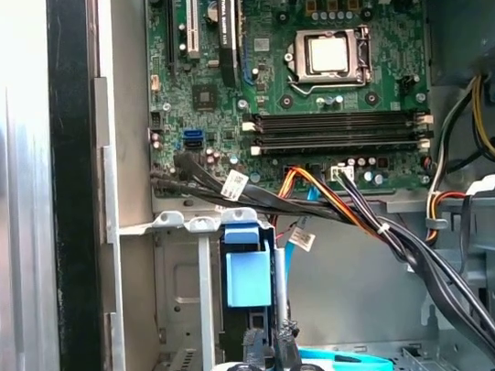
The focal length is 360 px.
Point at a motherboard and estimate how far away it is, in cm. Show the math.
Pixel: (276, 75)
Opposite edges: (149, 87), (427, 87)
Size in the image = 427 - 149 = 278 px
Actual size ≈ 24.4 cm
Depth = focal length × actual size / size in the image = 360 × 24.4 / 278 = 31.6 cm
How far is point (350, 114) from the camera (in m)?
0.310
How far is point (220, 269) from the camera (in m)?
0.177
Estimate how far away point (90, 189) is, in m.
0.158
